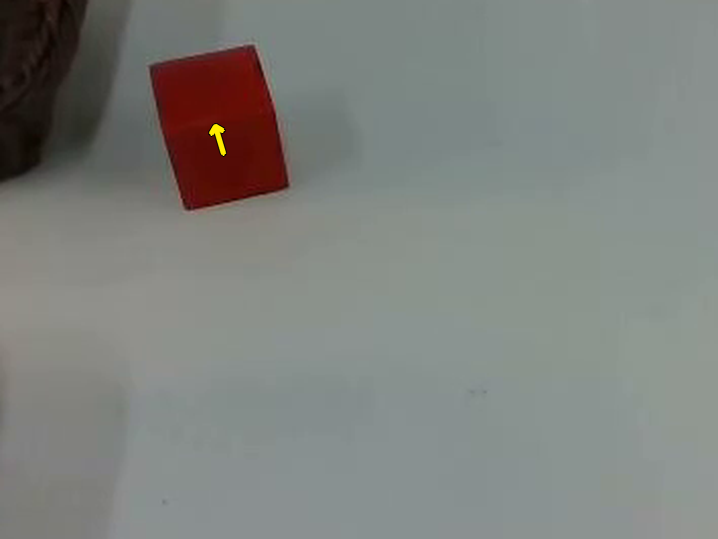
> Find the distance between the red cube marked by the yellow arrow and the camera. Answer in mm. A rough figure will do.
536
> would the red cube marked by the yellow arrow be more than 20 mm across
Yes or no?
Yes.
